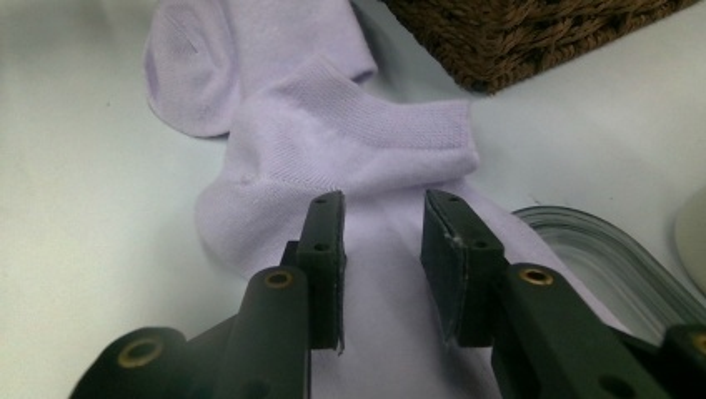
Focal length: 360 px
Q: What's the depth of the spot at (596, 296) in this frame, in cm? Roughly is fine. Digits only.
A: 11
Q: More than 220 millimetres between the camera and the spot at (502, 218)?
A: Nope
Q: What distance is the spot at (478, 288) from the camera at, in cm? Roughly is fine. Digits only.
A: 7
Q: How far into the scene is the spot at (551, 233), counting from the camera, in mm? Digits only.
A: 117
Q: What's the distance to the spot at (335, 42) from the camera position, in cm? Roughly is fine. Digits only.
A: 13
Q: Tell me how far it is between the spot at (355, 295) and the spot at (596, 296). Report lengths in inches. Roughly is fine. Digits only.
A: 3
